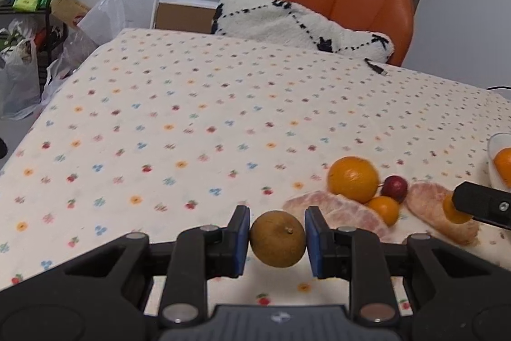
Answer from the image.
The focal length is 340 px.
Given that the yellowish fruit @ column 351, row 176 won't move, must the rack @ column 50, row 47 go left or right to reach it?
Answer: right
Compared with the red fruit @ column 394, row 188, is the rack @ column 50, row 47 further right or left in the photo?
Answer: left
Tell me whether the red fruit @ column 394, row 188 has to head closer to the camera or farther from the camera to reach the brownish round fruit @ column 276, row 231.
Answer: closer
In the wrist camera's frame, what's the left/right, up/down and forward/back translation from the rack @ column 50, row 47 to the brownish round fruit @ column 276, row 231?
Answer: right by 114.9 centimetres; down by 47.1 centimetres; back by 122.6 centimetres
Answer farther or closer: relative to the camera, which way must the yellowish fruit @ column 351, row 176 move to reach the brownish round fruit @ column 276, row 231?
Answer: closer
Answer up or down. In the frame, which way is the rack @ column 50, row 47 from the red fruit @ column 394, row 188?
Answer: up
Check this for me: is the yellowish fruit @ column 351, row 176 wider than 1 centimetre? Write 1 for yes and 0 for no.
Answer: 1
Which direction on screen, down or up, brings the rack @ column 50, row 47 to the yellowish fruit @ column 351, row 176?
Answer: down
